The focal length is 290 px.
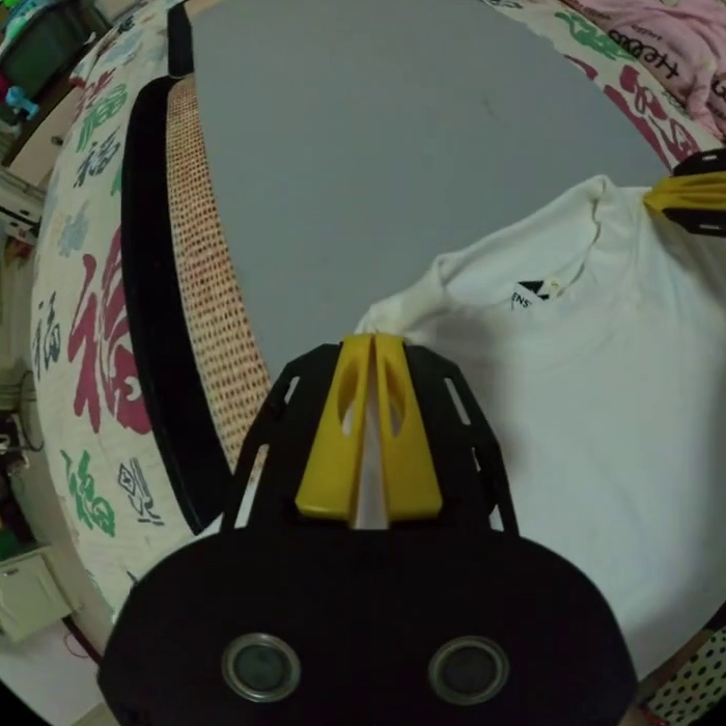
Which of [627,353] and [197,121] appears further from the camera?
[197,121]

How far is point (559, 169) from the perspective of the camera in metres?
0.216

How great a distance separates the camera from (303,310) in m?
0.245

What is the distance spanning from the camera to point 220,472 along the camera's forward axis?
0.247 m

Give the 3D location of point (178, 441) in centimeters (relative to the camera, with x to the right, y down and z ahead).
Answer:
(-17.8, 8.0, 24.7)

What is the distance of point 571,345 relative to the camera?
207 mm

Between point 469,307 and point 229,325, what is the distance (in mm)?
214

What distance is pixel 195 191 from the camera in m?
0.270

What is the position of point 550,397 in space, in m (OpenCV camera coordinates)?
(0.154, 0.032, 0.211)

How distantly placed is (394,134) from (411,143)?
0.022 meters

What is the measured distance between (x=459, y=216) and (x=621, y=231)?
0.166m

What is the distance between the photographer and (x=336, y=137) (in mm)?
248

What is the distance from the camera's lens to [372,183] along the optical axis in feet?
0.792

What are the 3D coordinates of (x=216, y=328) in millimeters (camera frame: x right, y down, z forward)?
(-141, -31, 258)

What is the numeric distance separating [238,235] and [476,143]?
264 mm

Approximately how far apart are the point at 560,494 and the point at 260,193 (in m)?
0.407

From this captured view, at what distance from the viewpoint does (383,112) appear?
0.243 m

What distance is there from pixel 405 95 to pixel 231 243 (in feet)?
0.852

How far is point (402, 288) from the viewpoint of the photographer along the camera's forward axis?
0.761 feet
